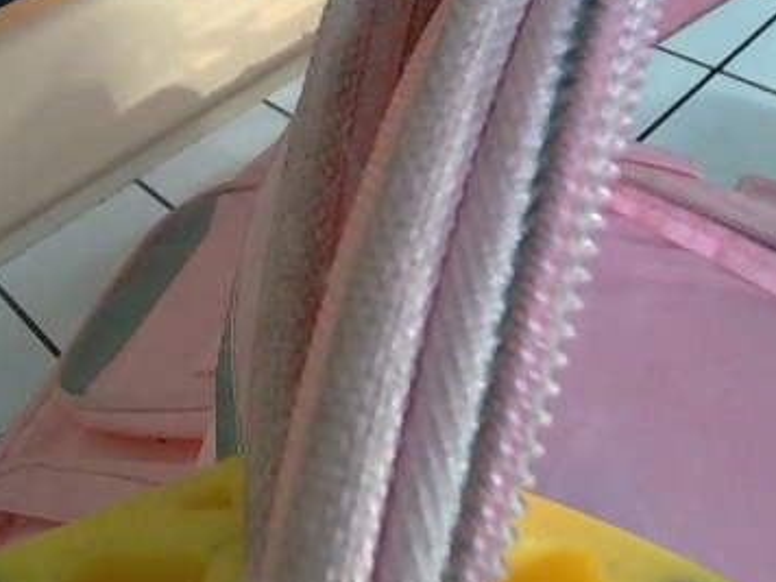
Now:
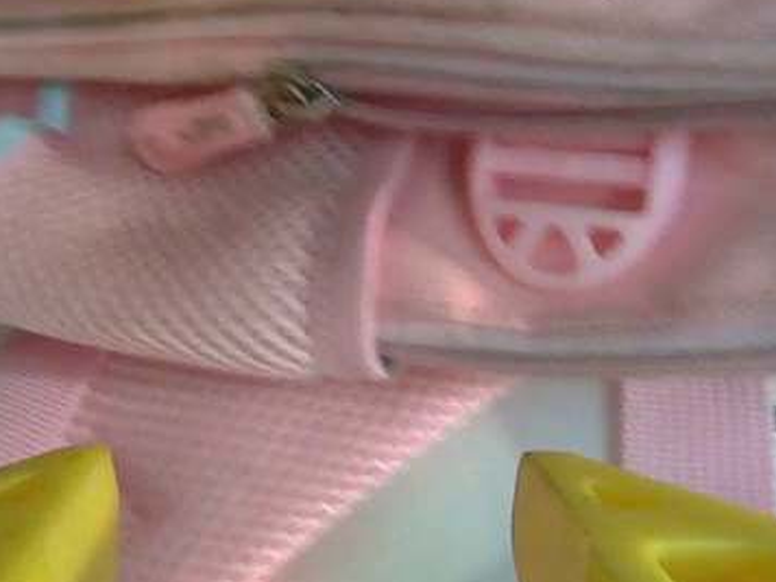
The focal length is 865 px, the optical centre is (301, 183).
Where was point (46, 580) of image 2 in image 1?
on the gripper
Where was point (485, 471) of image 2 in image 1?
out of view
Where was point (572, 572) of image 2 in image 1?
on the gripper
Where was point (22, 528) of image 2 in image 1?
on the gripper
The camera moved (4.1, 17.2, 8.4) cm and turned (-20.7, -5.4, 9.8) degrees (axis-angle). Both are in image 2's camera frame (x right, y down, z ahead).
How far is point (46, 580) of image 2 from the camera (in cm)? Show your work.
Match in image 1: it moves with the camera, so can't triangulate
Estimated depth ≈ 7.1 cm
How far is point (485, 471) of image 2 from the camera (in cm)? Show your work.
Match in image 1: out of view, so can't triangulate
Estimated depth ≈ 16.1 cm
